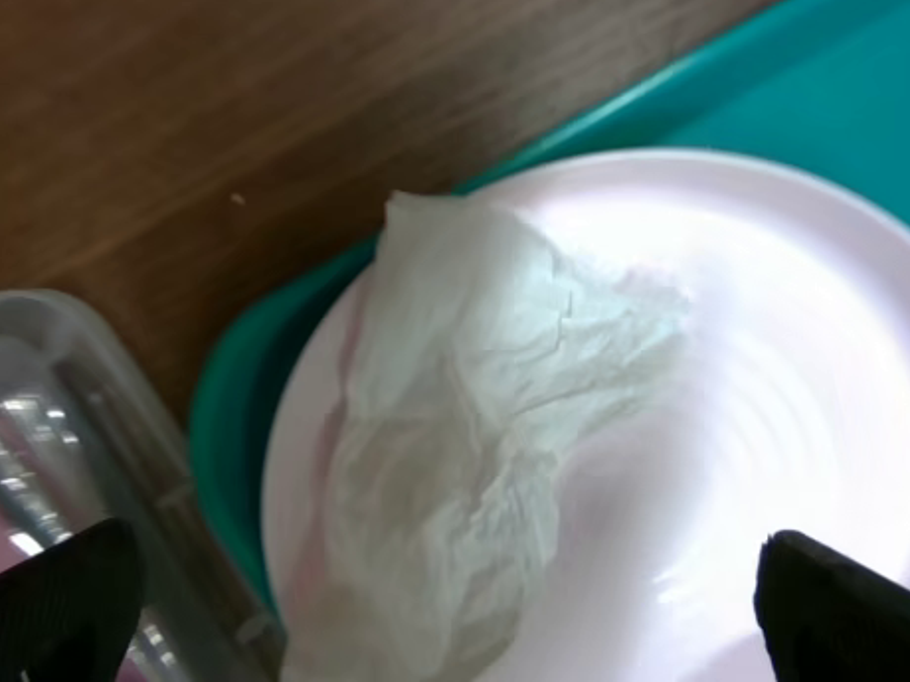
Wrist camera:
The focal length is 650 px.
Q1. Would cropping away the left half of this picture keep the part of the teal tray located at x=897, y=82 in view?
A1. yes

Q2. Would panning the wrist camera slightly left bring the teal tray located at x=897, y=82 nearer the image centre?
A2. no

